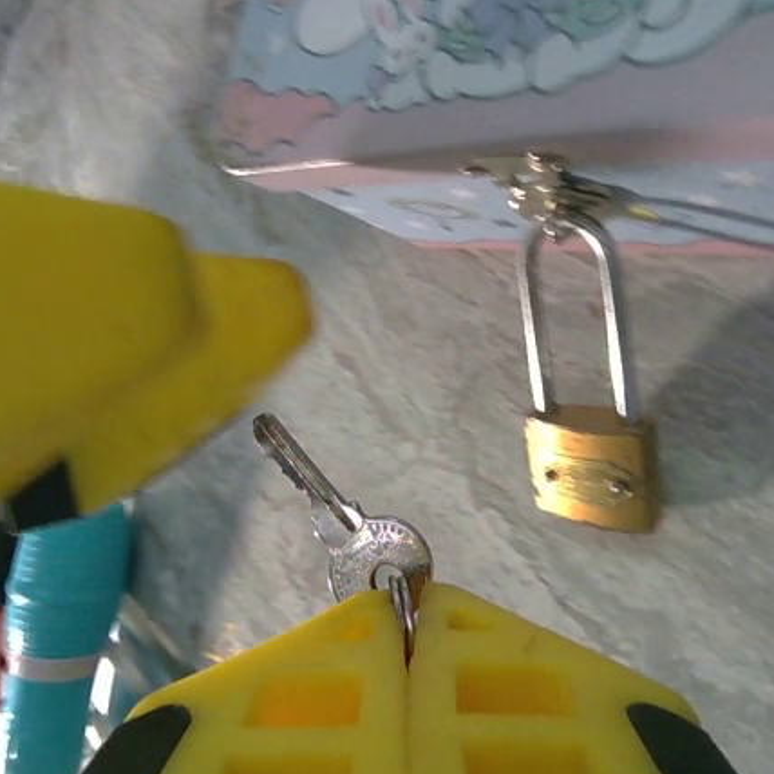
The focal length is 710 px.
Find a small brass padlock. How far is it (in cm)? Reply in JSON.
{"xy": [592, 454], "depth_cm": 15.8}
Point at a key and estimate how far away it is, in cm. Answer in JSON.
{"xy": [400, 550], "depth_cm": 9.7}
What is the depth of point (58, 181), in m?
0.44
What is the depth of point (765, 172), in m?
0.12
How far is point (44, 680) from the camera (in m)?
0.28
